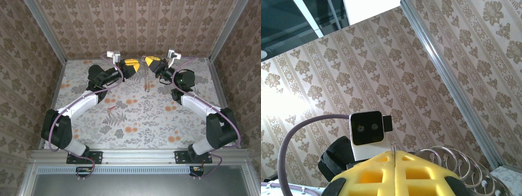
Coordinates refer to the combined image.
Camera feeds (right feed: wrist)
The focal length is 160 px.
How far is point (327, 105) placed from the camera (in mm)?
733

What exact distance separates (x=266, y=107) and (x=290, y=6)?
2.75 meters

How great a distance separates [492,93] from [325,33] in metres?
3.02

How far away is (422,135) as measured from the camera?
76.3 centimetres

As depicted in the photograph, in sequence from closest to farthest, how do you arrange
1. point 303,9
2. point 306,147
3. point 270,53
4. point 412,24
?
point 306,147
point 412,24
point 303,9
point 270,53

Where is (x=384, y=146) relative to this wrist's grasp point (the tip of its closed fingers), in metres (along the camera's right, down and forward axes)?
(-0.012, 0.028, 0.118)

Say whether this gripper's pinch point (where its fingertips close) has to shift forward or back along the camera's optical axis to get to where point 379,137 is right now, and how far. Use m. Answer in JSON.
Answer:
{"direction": "forward", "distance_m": 0.115}

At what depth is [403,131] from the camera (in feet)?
2.48

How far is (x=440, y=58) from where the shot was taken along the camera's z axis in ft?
2.61

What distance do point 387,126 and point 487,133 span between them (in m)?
0.72

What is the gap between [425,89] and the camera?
0.80 meters

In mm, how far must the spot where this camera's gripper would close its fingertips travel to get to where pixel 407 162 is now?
20

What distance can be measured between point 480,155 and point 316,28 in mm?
2480

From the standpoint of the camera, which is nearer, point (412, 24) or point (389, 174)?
point (389, 174)

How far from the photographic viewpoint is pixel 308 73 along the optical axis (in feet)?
2.43

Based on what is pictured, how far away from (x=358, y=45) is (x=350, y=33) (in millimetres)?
71

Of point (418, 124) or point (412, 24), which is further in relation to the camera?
point (412, 24)

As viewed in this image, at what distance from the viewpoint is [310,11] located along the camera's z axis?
269.5 cm

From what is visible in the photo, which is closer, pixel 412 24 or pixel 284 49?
pixel 412 24

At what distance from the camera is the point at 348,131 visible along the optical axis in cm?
72.8

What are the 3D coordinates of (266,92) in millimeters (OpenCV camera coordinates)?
(-567, -24, 705)

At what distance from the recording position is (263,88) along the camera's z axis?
70.6 cm

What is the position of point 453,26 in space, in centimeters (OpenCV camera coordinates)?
(24.2, -28.2, 62.4)

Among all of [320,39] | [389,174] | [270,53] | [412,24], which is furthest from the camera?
[270,53]

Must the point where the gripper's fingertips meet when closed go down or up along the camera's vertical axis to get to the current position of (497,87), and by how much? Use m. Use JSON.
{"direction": "up", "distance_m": 0.074}

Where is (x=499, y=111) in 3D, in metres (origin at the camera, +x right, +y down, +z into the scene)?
(0.422, 0.056, 0.621)

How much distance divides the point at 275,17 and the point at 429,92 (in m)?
3.09
